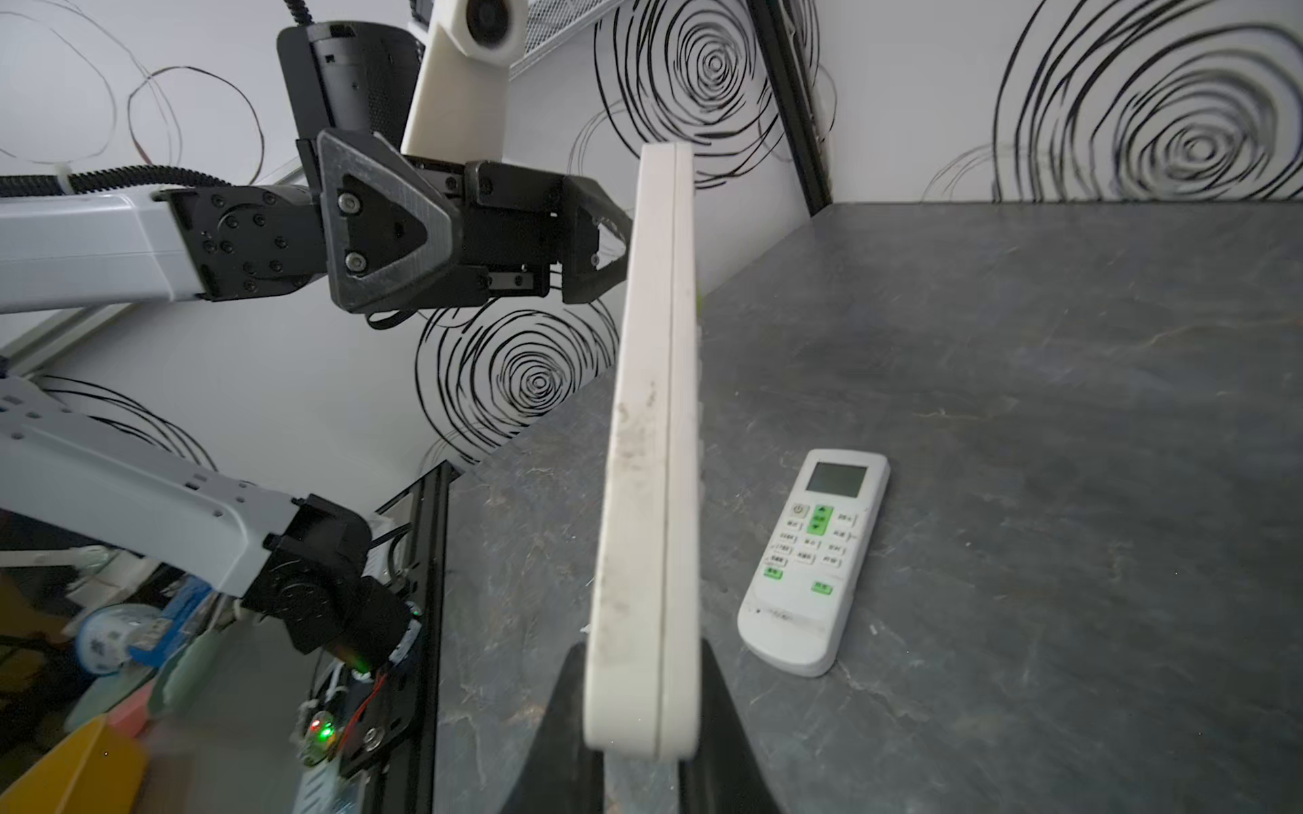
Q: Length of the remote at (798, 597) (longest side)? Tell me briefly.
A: About 5.7 in, I think.
